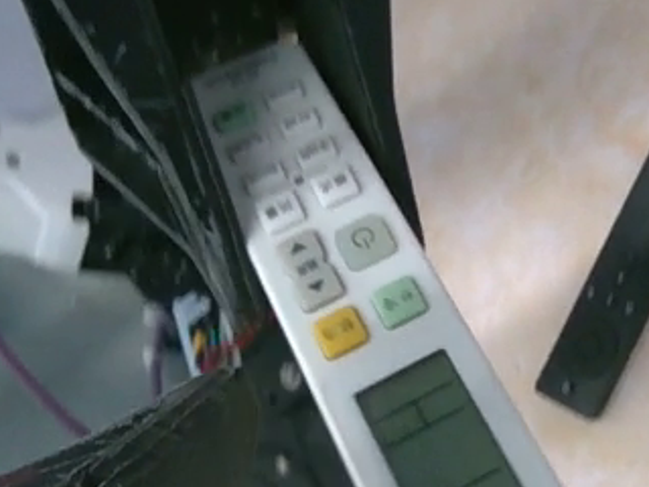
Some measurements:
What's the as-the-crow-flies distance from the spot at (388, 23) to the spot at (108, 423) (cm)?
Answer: approx. 50.9 cm
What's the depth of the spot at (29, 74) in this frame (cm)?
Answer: approx. 82.0 cm
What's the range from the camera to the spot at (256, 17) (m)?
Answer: approx. 0.245 m
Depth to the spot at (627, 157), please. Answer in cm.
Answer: approx. 46.3 cm
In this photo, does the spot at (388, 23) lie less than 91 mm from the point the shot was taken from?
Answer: no
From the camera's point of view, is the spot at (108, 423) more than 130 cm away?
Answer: no
